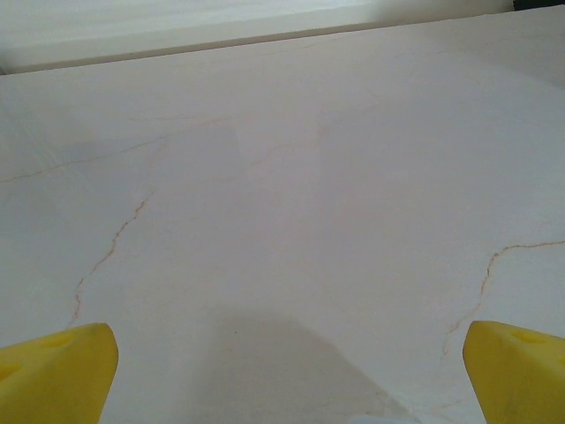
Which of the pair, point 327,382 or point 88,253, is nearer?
point 327,382

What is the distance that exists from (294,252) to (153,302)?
0.079 metres

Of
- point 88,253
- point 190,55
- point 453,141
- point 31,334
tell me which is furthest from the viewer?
point 190,55

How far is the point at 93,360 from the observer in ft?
0.280

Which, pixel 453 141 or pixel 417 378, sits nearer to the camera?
pixel 417 378

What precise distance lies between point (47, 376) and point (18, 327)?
14.2cm

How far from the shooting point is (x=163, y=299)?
0.180 m

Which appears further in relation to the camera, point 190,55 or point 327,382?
point 190,55

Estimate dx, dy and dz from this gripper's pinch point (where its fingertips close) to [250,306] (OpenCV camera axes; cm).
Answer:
(-1.8, 1.3, 7.9)

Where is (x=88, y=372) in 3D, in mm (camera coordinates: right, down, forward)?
(-47, 39, 83)

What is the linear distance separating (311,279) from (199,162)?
0.125 meters

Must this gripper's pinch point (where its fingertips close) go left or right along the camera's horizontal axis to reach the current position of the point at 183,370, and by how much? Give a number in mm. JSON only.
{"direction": "left", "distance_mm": 46}

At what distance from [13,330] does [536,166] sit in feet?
1.031

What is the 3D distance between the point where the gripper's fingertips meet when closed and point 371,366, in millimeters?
74

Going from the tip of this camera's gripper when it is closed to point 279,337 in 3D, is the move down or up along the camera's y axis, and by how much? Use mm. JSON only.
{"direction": "down", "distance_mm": 24}

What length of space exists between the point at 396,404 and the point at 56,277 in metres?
0.188

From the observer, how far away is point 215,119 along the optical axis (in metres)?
0.285

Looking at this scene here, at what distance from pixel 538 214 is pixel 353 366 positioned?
5.44 inches

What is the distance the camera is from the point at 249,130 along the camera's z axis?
0.271 meters

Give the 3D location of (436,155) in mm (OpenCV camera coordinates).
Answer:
(103, -37, 232)

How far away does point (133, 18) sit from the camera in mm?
373

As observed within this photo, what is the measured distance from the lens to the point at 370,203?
0.210 metres

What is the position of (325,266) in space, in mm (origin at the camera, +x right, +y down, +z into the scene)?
(22, 29, 184)

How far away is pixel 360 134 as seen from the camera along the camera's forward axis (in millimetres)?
255

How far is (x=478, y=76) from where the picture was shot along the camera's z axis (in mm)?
293

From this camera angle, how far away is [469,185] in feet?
0.697

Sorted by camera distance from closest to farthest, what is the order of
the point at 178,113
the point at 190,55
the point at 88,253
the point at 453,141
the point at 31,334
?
the point at 31,334 < the point at 88,253 < the point at 453,141 < the point at 178,113 < the point at 190,55
